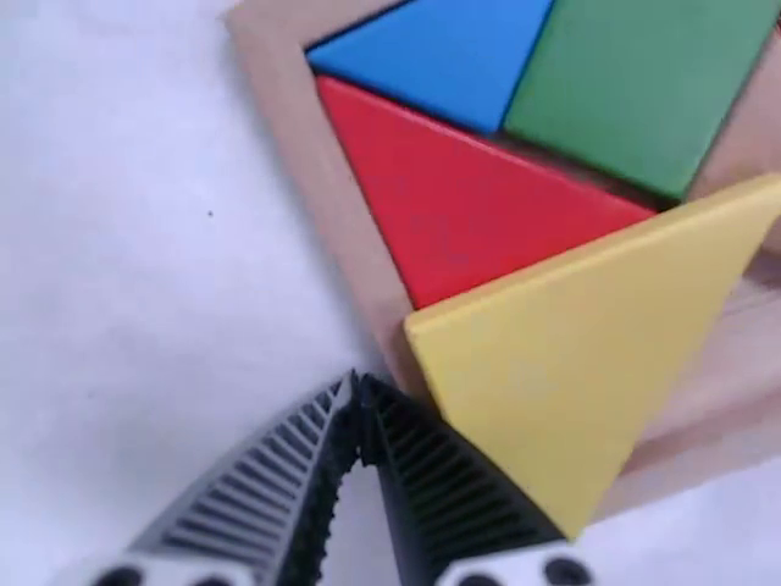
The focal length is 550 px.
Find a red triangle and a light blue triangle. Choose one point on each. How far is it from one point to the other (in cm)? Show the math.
Red triangle: pixel (467, 213), depth ~ 9.3 cm
Light blue triangle: pixel (452, 57), depth ~ 8.5 cm
Gap in the image plane ~ 2.3 cm
Depth gap = 9.3 - 8.5 = 0.8 cm
Total distance = sqrt(gap in the image plane**2 + depth gap**2) = sqrt(2.3**2 + 0.8**2) = 2.4 cm
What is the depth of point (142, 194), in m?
0.092
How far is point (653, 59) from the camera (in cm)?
8.4
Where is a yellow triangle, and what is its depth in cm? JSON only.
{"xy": [549, 363], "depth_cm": 9.7}
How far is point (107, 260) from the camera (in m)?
0.096
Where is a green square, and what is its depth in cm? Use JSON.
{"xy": [630, 84], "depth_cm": 8.5}
